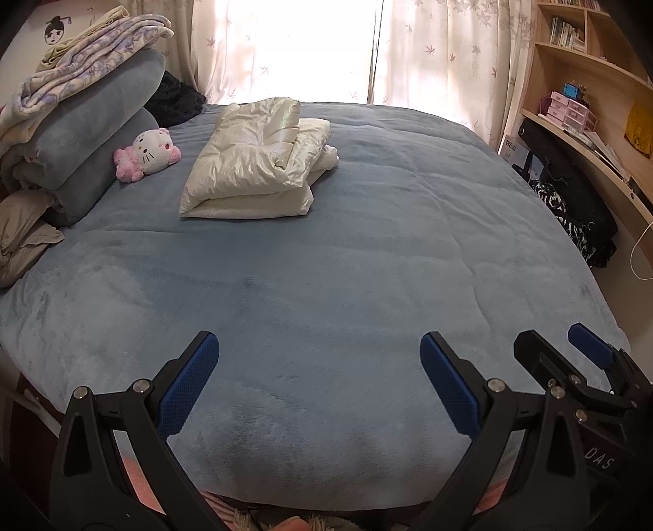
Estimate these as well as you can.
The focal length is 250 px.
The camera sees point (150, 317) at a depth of 0.299 meters.
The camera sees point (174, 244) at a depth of 0.400 meters.
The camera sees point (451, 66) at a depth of 1.217 meters.
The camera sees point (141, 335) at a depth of 0.277 meters.
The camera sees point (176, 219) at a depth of 0.450 meters.
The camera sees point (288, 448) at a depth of 0.201 meters.
